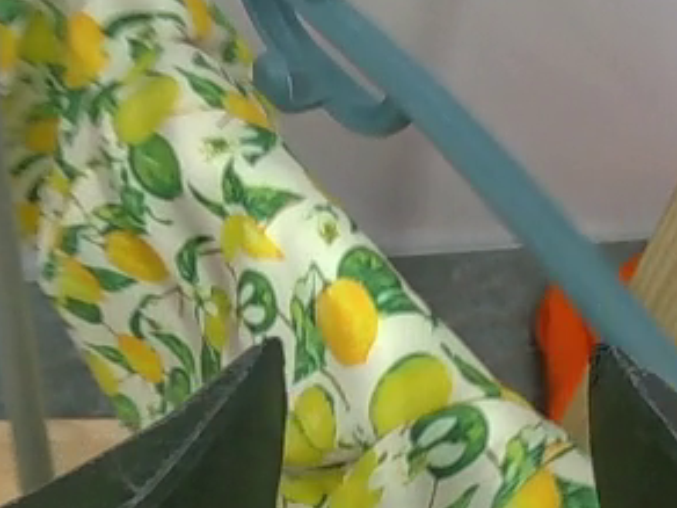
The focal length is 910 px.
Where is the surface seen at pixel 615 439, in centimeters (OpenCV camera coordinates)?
(3.7, 2.5, 11.7)

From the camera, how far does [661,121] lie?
64.1 centimetres

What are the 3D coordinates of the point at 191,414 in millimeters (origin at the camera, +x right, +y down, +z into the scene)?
(-18, 19, 113)

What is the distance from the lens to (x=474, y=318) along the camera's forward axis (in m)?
0.70

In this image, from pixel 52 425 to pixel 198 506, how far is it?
53.4 cm

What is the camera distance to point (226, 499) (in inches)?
4.31

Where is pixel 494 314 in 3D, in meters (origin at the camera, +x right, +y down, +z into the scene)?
(0.124, 0.047, 0.706)

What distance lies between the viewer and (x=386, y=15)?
1.775ft

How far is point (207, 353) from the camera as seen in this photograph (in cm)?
29.9

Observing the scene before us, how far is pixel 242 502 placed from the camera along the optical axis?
11.7 cm

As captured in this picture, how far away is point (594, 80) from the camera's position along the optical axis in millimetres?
599

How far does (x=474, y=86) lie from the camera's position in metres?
0.60

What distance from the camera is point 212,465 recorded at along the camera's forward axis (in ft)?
0.34

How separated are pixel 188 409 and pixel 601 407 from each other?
57mm
